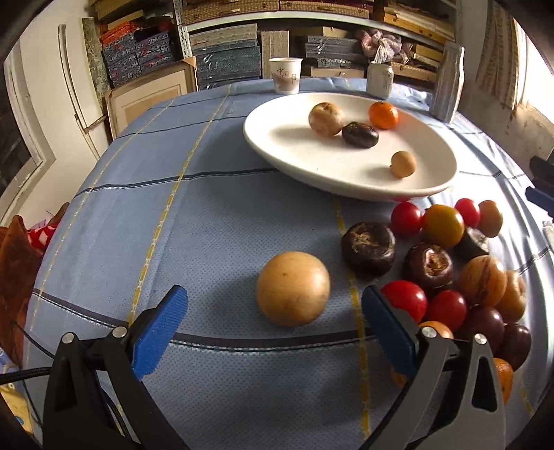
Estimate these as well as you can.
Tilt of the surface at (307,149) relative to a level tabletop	2 deg
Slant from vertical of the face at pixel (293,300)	62 deg
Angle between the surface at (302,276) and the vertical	80 deg
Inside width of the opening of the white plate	10 in
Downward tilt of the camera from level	50 deg
